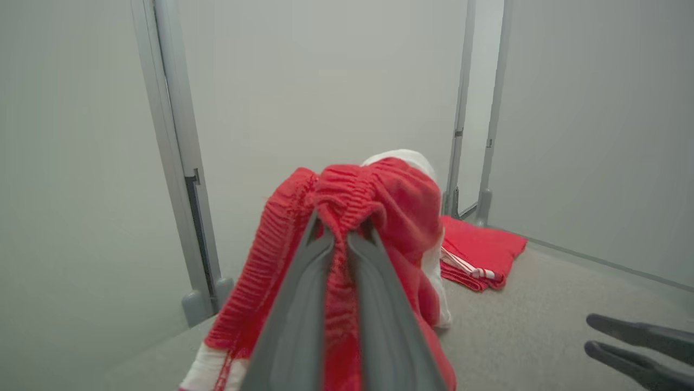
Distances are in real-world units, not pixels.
- distance the point at x=53, y=244 to the point at x=83, y=64: 280 mm
- the point at x=68, y=180 observed depth: 387 mm
- measured depth of the point at x=291, y=77: 585 mm
- proximity winner the point at x=83, y=64 vs the point at x=108, y=258: the point at x=83, y=64
- depth at the point at x=207, y=233: 557 mm
- the point at x=283, y=32 ↔ the point at x=108, y=258 distance: 538 mm
- distance between the point at x=207, y=233 and the point at x=291, y=77: 382 mm
- lens-to-point at x=283, y=32 distance: 547 mm
